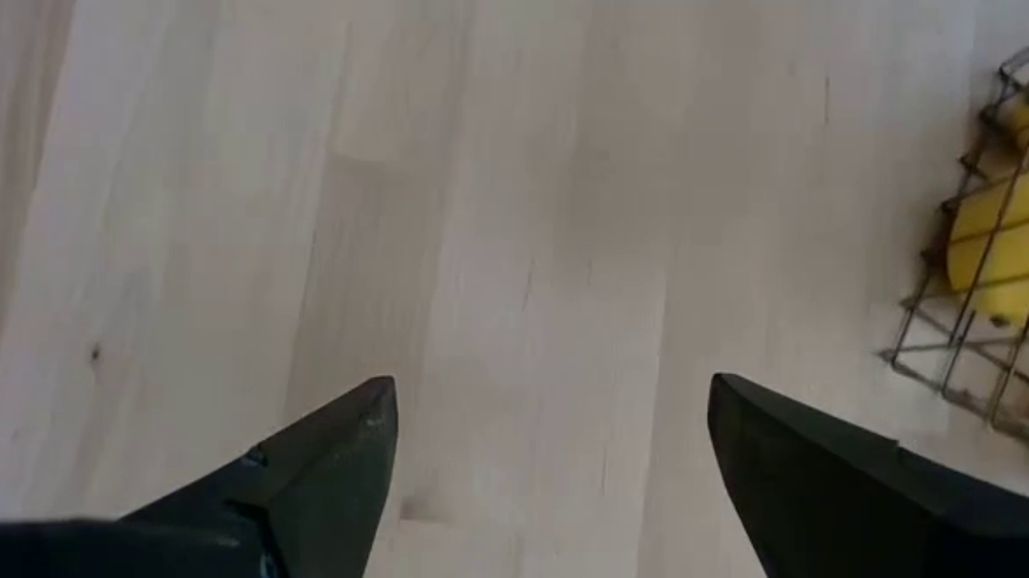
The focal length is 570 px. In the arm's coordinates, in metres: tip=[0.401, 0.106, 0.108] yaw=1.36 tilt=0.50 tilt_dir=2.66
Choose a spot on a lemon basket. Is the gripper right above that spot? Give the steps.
Lemon basket: pixel (973, 348)
Going straight down, the gripper lands at: (483, 388)
Gap right in the image ≈ 0.226 m
Gap up in the image ≈ 0.019 m
Image right, in the arm's axes = (cos(yaw), sin(yaw)) = (cos(1.36), sin(1.36)) = (0.209, 0.978)
Image up, in the arm's axes = (-sin(yaw), cos(yaw)) = (-0.978, 0.209)
Move = gap right × image right + gap up × image up = 0.226 × (0.209, 0.978) + 0.019 × (-0.978, 0.209) = (0.029, 0.225) m
New position = tip + move = (0.401, 0.106) + (0.029, 0.225) = (0.430, 0.331) m
Length of the move = √(0.029² + 0.225²) = 0.227 m
Lined up (within 0.02 m)? 0.227 ≥ 0.02, so no
